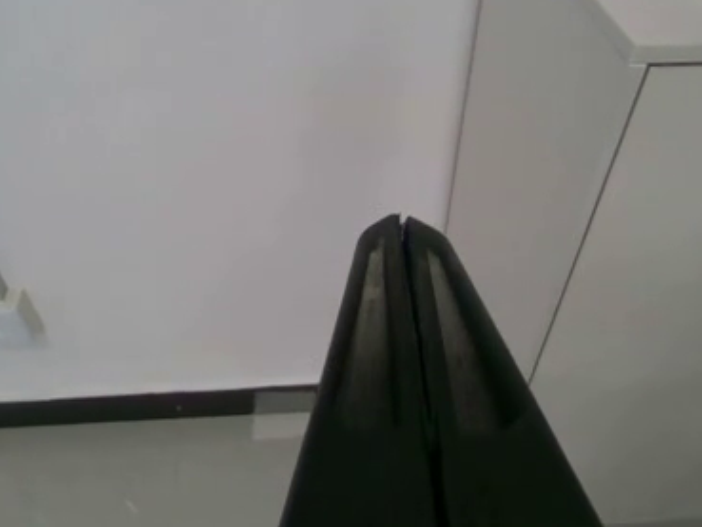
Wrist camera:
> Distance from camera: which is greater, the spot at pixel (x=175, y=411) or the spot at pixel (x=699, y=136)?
The spot at pixel (x=175, y=411), it's more distant.
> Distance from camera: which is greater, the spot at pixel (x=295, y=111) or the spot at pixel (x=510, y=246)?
The spot at pixel (x=295, y=111), it's more distant.
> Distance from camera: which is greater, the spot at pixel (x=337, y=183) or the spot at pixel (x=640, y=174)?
The spot at pixel (x=337, y=183), it's more distant.
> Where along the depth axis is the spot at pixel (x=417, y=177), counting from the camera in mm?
About 656 mm from the camera.
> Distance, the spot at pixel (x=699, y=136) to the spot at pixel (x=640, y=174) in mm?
About 32 mm, straight-line.
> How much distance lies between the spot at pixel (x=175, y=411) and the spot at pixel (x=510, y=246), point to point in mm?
The distance is about 627 mm.
